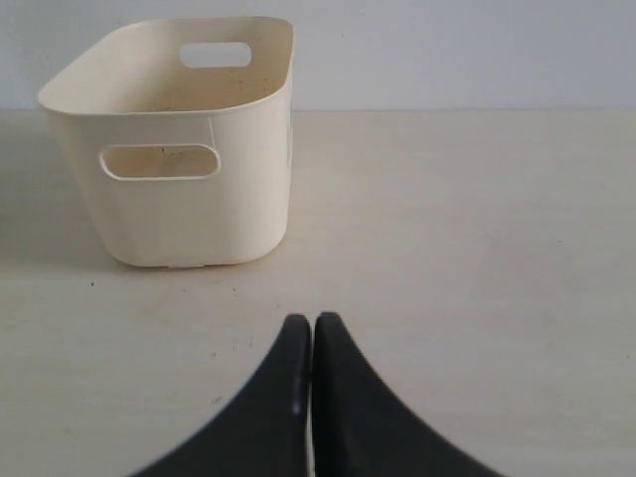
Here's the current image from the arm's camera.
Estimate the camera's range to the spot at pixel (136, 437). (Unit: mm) approximately 294 mm
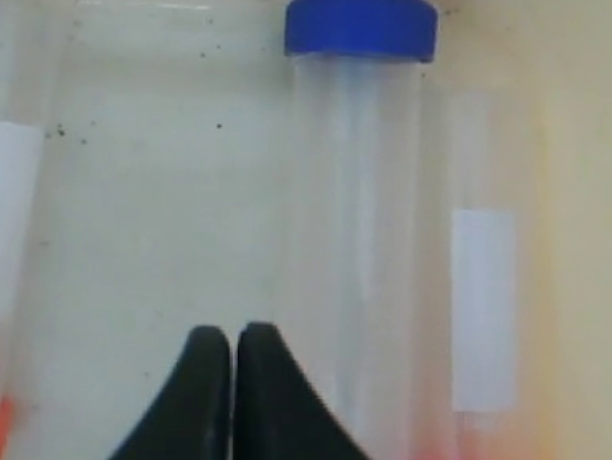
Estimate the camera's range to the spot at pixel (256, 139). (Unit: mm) approximately 189 mm
